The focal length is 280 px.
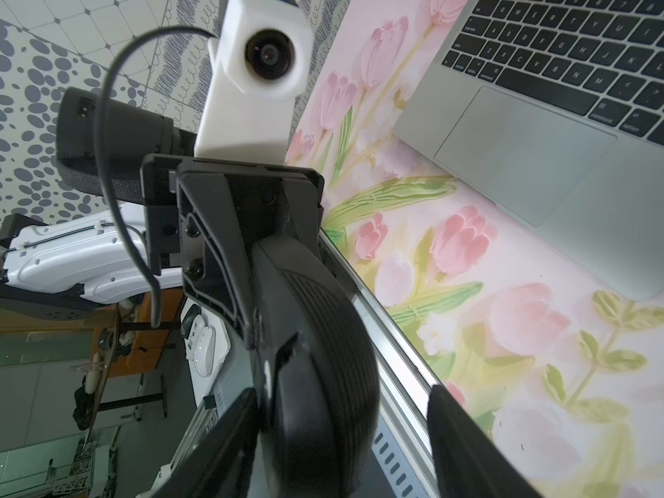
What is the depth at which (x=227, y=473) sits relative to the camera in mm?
73

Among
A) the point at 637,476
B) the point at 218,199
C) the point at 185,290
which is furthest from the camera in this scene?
the point at 637,476

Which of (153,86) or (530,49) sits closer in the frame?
(530,49)

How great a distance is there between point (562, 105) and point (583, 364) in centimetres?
20.9

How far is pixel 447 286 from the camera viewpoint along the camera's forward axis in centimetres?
30.9

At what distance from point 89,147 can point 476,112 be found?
1.131 feet

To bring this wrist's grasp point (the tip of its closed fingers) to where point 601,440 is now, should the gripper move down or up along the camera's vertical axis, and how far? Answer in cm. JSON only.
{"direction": "down", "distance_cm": 8.7}

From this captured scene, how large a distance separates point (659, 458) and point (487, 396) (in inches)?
4.31

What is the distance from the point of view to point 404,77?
1.285 feet

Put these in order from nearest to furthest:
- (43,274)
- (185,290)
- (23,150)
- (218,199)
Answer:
(218,199) < (185,290) < (43,274) < (23,150)

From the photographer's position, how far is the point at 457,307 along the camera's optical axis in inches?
11.75

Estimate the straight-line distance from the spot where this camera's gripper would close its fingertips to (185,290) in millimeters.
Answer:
105

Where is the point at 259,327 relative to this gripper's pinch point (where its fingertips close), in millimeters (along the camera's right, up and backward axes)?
(-29, 23, -3)

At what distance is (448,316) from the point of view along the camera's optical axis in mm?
305

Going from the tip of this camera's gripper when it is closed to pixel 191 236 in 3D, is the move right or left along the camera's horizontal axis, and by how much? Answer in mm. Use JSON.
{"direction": "left", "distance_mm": 75}

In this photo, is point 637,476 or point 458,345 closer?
point 637,476

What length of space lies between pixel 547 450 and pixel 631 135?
0.808 ft

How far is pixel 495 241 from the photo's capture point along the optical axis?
277mm

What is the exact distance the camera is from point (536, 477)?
0.234 m

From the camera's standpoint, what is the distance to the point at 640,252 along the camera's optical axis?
0.647 ft

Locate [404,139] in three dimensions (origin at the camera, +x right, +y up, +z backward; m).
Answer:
(0.098, 0.140, -0.374)

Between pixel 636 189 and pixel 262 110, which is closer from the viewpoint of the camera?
pixel 262 110

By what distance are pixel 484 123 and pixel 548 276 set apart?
16.0 centimetres

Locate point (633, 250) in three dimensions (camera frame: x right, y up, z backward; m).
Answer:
(0.226, -0.001, -0.201)

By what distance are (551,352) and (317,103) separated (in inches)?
20.70

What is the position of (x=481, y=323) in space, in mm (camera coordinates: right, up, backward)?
(151, -70, -279)

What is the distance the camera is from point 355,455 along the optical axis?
81 millimetres
